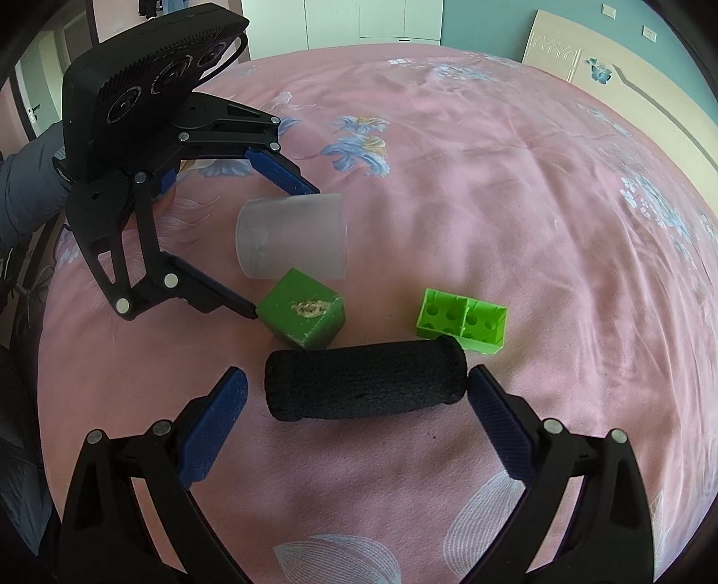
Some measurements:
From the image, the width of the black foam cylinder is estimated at 3 cm.
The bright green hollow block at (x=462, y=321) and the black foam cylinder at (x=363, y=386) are 6 cm apart.
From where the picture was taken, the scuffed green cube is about 12 cm away.
